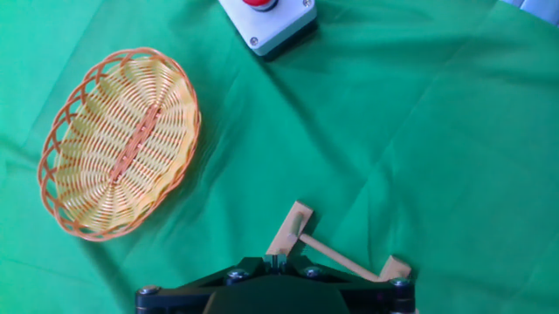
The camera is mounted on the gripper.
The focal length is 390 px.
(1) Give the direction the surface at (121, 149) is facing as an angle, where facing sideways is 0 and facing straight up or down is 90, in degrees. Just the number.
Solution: 87
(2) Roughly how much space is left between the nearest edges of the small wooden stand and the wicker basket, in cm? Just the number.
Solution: 12
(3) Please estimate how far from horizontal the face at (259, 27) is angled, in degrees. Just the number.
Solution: 3
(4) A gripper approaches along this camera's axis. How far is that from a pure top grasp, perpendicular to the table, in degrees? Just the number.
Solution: 9
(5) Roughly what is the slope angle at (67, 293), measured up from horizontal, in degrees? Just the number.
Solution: 0
